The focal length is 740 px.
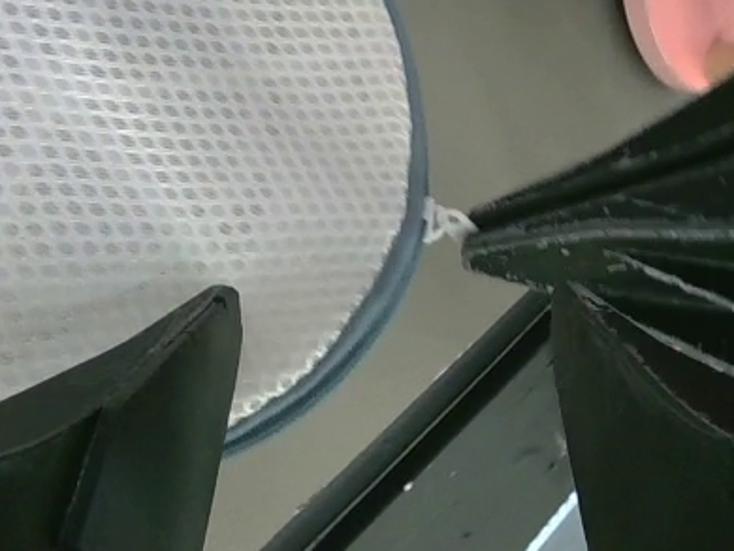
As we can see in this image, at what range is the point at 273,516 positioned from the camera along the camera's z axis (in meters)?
0.372

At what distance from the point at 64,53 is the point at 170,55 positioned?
0.021 m

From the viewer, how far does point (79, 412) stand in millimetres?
85

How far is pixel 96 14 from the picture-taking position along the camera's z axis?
0.499 feet

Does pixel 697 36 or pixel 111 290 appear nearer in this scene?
pixel 111 290

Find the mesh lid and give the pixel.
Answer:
(59, 76)

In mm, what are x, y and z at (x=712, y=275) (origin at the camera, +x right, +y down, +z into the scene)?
(73, 0, 153)

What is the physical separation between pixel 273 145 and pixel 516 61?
0.886 feet

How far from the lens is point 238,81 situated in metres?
0.160

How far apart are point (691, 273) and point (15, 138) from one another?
140 millimetres

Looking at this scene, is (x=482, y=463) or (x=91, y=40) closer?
(x=91, y=40)

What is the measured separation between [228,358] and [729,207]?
9.6 cm

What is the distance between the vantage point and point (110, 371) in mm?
100

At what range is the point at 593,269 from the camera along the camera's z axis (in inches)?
6.54

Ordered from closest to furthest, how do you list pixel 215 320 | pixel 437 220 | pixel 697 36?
pixel 215 320 → pixel 437 220 → pixel 697 36

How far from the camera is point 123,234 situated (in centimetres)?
14.8

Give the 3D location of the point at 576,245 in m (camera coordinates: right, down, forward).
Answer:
(0.045, -0.007, 0.158)

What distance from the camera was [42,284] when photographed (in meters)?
0.142
